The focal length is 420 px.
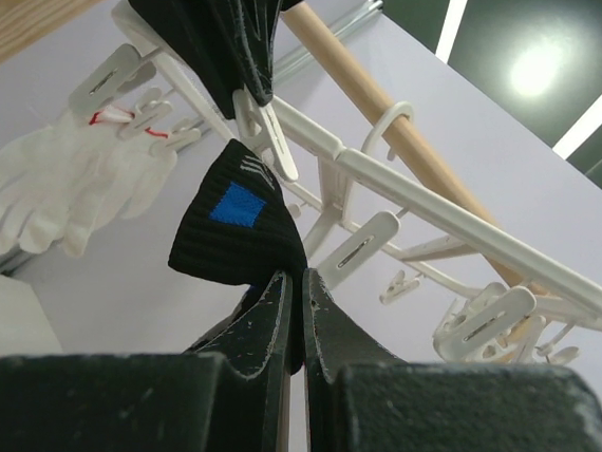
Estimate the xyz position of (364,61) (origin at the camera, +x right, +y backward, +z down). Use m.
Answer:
(0.140, -0.903, -0.360)

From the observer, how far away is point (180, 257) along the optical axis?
0.143 metres

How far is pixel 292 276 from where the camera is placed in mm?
134

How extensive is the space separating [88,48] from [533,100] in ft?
6.886

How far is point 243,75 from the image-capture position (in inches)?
7.75

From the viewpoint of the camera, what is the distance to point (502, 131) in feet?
2.640

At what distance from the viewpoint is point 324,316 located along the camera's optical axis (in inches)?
3.90

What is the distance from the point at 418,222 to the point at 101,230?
0.620 meters

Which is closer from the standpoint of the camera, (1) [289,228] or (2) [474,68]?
(1) [289,228]

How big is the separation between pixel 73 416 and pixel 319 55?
16.25 inches

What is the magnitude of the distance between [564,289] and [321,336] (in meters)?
0.187

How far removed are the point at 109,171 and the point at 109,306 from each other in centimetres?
46.8

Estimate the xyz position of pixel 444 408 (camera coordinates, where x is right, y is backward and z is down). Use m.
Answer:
(0.011, -0.031, 0.014)

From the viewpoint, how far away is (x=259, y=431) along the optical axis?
0.177 feet

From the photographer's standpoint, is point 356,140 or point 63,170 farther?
point 356,140

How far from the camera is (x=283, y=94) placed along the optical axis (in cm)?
90.8

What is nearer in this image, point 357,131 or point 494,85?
point 357,131

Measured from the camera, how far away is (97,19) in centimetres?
60.7

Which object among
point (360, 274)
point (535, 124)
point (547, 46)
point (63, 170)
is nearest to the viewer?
point (63, 170)

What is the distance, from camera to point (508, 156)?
0.784 metres

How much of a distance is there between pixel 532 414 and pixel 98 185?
16.12 inches

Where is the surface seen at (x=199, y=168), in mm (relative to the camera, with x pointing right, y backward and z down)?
(-209, -853, -118)

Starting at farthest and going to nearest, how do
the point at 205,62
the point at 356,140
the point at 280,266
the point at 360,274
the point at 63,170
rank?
the point at 356,140 → the point at 360,274 → the point at 63,170 → the point at 205,62 → the point at 280,266
